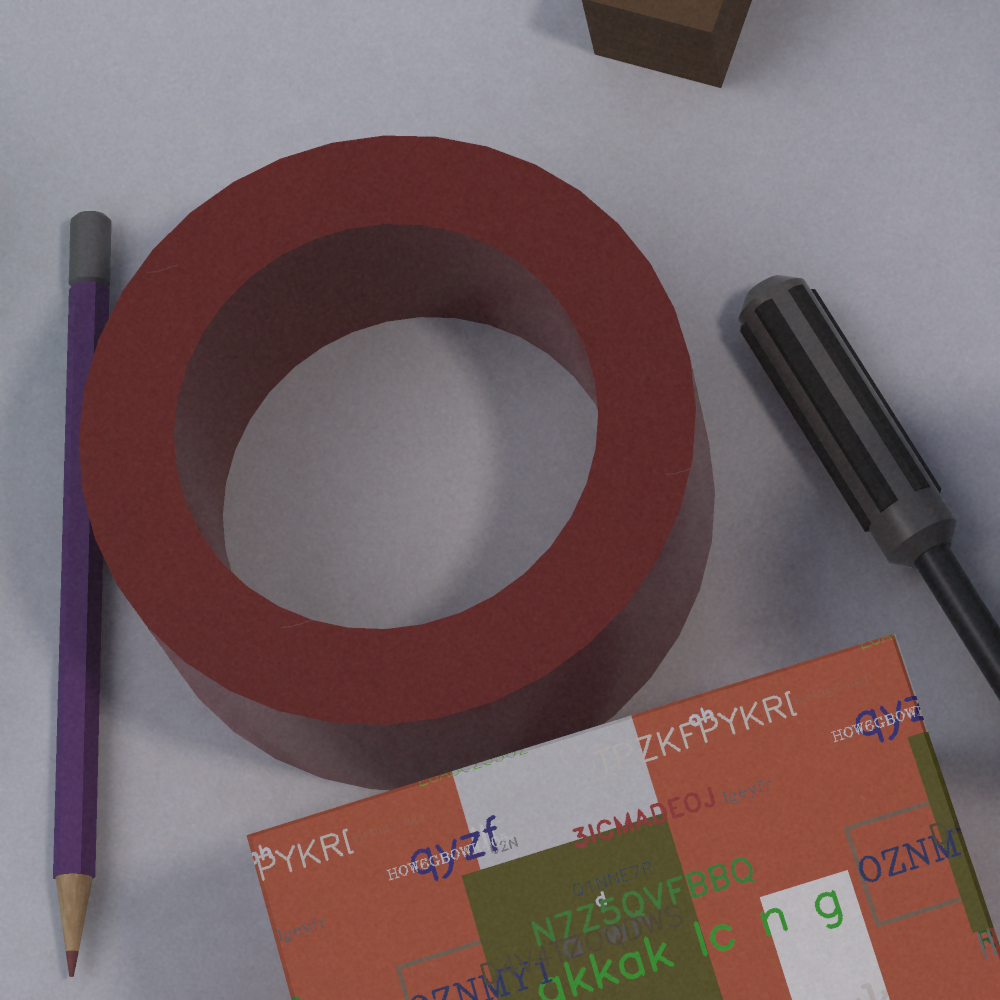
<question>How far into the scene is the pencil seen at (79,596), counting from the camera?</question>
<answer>about 776 mm</answer>
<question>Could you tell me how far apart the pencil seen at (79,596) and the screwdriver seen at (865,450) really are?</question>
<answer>about 149 mm</answer>
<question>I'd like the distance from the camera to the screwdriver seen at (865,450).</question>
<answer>about 758 mm</answer>
